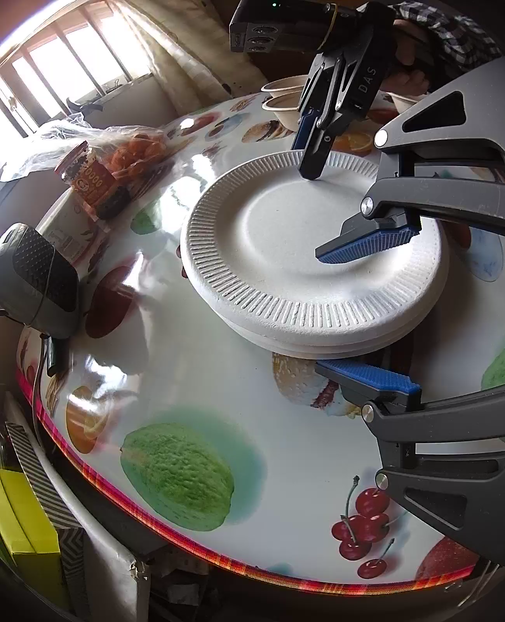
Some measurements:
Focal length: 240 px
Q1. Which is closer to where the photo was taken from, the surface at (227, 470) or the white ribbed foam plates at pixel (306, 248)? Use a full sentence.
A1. Between the surface at (227, 470) and the white ribbed foam plates at pixel (306, 248), the lens is nearest to the surface at (227, 470).

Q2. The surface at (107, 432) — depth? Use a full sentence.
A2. From the viewpoint of this photo, the surface at (107, 432) is 144 mm away.

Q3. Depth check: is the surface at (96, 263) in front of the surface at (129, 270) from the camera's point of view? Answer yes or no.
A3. no

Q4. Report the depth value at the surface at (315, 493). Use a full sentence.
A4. The z-distance from the camera to the surface at (315, 493) is 96 mm.

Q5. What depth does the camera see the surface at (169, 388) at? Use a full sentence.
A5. In camera coordinates, the surface at (169, 388) has a depth of 146 mm.

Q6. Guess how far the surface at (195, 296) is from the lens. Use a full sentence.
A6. The surface at (195, 296) appears at a camera distance of 173 mm.

